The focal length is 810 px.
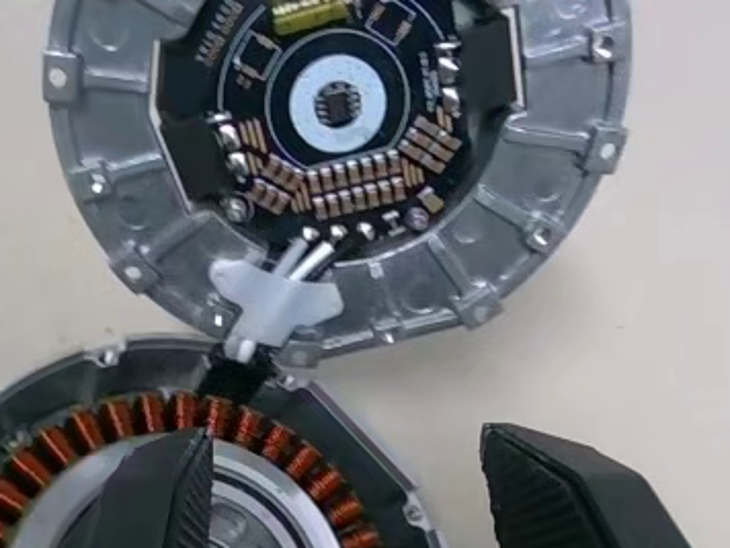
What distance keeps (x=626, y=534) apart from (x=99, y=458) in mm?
92

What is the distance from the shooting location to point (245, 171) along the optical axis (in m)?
0.142

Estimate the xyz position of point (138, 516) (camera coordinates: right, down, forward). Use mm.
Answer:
(-20, 22, 70)

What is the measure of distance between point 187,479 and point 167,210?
0.226 feet

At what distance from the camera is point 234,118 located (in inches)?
5.43

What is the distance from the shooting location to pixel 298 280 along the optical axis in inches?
5.74

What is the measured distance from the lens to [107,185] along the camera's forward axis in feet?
0.436

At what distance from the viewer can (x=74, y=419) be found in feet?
0.446

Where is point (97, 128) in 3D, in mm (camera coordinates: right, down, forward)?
(-43, -24, 130)

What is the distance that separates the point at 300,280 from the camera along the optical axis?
0.146m

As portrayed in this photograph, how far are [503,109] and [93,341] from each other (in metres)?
0.094

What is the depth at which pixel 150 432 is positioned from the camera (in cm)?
14.0

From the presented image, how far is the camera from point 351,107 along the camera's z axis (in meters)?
0.141

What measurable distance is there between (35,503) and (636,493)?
0.308 ft

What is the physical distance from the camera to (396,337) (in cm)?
15.5

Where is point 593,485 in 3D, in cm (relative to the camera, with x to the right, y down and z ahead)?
(2.1, 2.0, 7.7)

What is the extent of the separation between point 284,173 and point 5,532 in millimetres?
76
